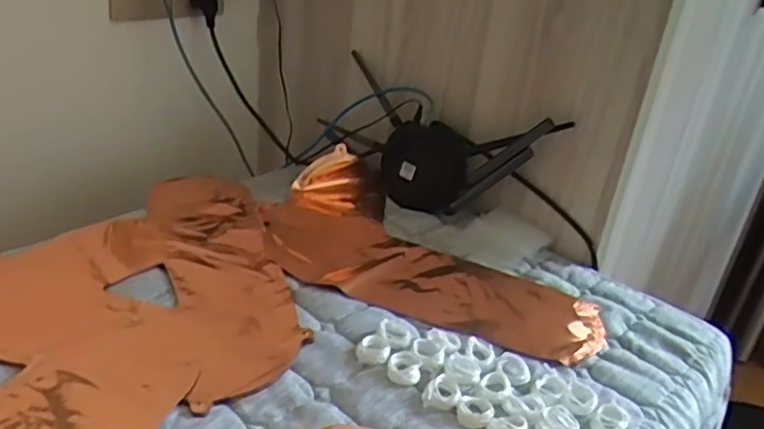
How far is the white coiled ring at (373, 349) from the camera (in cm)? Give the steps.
Edge pixels: (355, 349), (390, 349)
Physical size ≈ 3.1 cm
Size in the image = 390 − 355 = 35 px
Focal length ≈ 650 px
Distance from the camera = focal length × physical size / size in the image = 650 × 3.1 / 35 = 57.6 cm
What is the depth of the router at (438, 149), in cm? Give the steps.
Edge pixels: (351, 51), (574, 124)
Physical size ≈ 29.7 cm
Size in the image = √((574 − 351)² + (124 − 51)²) = 235 px
Distance from the camera = focal length × physical size / size in the image = 650 × 29.7 / 235 = 82.1 cm
